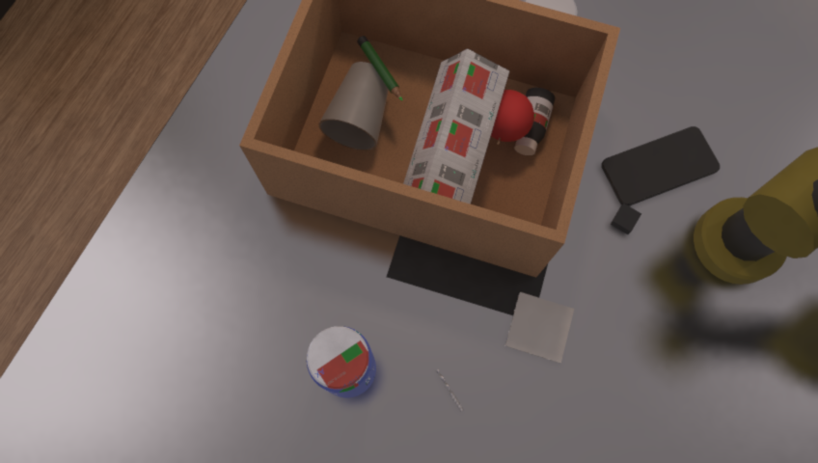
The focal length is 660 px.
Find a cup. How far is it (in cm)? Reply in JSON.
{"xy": [356, 109], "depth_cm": 89.9}
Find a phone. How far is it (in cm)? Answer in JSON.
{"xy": [660, 166], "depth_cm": 96.1}
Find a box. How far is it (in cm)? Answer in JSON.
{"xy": [457, 126], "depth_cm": 84.0}
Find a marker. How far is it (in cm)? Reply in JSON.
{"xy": [379, 67], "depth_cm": 91.4}
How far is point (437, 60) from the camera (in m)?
1.016
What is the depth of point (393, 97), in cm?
99.6
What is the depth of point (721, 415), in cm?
86.7
